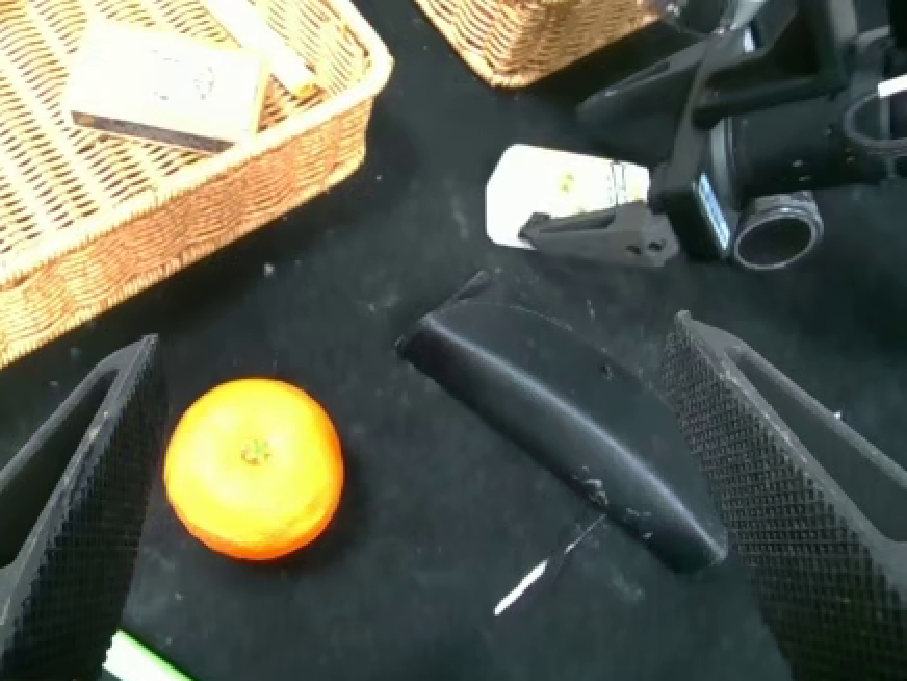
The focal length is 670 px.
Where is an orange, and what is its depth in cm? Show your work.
Position in the image: (252, 450)
Opposite edges: (253, 380), (253, 559)
Size in the image = 559 − 380 = 179 px
True size ≈ 7.1 cm
Depth = focal length × true size / size in the image = 670 × 7.1 / 179 = 26.6 cm
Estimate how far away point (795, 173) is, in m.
0.29
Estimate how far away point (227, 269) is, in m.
0.35
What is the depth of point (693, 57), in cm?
33.9
